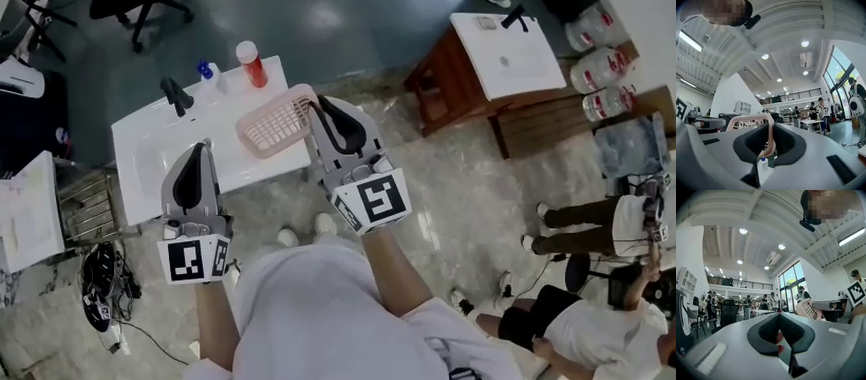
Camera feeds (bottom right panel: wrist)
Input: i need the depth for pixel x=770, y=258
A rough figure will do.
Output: 4.8 meters
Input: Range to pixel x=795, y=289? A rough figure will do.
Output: 4.5 meters
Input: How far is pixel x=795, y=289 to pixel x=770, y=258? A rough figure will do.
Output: 3.6 meters
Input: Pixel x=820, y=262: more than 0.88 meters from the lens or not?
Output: yes
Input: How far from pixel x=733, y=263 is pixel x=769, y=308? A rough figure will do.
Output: 6.5 meters
